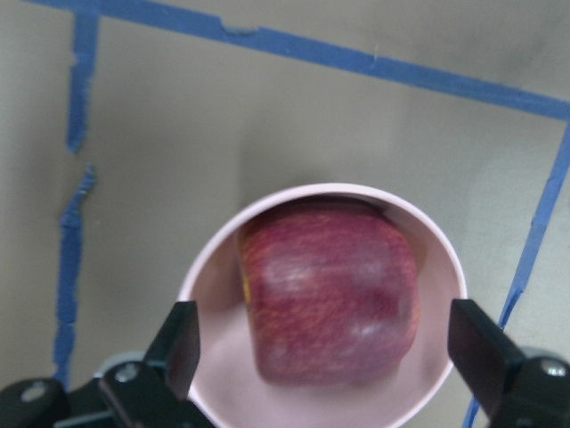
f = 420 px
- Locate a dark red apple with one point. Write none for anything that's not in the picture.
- (329, 304)
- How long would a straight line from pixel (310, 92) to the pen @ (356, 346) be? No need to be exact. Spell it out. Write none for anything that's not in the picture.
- none
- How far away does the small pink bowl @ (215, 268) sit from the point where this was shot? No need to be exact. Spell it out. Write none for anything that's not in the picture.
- seventeen centimetres
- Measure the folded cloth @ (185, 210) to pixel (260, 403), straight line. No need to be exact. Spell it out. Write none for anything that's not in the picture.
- none
